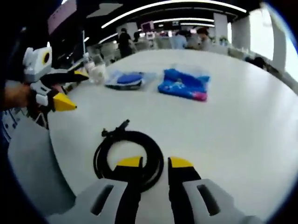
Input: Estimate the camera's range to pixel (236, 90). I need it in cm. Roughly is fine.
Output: Estimated at 22 centimetres.
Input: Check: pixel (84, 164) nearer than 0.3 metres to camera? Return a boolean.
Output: true
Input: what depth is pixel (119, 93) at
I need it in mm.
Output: The camera is 300 millimetres from pixel (119, 93).
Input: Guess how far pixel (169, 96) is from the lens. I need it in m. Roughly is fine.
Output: Looks like 0.24 metres.
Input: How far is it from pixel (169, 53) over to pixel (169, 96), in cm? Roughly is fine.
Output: 63 centimetres
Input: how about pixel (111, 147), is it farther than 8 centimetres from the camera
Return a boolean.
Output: true
